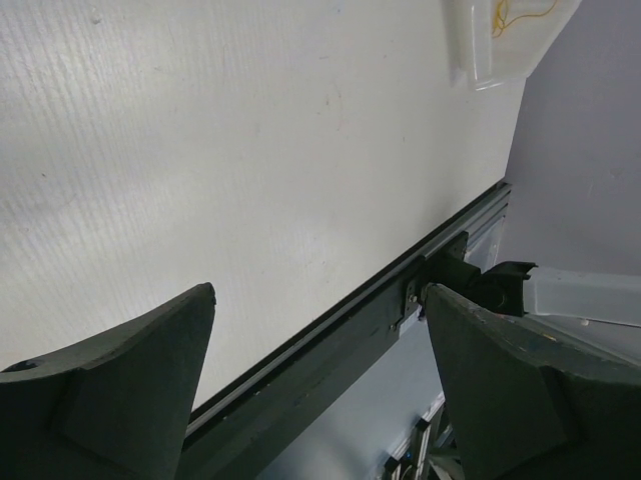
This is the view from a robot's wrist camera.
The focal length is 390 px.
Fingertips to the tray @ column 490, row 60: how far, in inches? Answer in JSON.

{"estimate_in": 16.5}

